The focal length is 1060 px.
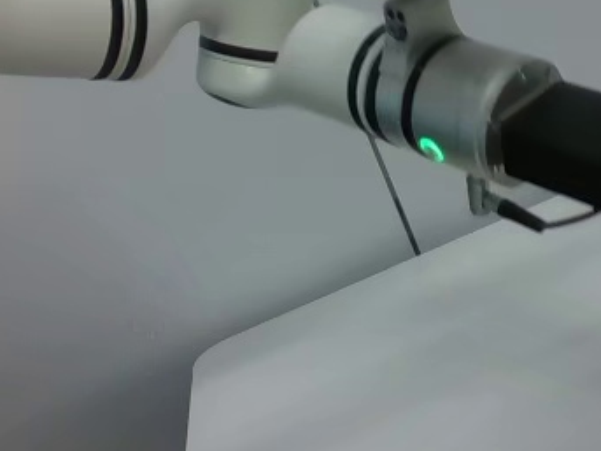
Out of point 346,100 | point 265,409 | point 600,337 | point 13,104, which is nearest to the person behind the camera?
point 346,100

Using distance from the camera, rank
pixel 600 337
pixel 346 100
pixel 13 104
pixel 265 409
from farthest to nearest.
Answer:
1. pixel 13 104
2. pixel 265 409
3. pixel 600 337
4. pixel 346 100

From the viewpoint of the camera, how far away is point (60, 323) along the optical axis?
0.86 m

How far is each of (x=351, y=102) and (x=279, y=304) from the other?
0.38 meters

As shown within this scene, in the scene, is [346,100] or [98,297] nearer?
[346,100]

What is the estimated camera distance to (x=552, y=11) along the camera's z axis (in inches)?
32.61

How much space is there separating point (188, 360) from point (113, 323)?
0.218 feet

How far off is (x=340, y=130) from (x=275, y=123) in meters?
0.05

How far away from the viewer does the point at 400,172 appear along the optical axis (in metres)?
0.85

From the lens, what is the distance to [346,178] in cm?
85.2

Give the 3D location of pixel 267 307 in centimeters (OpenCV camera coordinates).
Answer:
(-2.6, 6.6, 87.1)

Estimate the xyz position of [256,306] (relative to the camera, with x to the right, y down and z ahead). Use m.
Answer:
(-0.035, 0.065, 0.870)

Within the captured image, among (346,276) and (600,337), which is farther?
(346,276)

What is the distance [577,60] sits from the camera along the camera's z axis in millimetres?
839

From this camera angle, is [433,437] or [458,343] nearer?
[433,437]

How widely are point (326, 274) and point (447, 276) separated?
0.12 m

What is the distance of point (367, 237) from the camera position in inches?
34.00

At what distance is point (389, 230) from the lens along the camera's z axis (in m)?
0.86

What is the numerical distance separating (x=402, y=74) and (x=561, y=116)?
0.08 m

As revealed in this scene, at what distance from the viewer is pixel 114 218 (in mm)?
842

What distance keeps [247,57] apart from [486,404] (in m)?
0.23

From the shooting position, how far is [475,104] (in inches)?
17.83

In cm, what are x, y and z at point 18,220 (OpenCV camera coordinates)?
(-21.2, -0.5, 83.4)
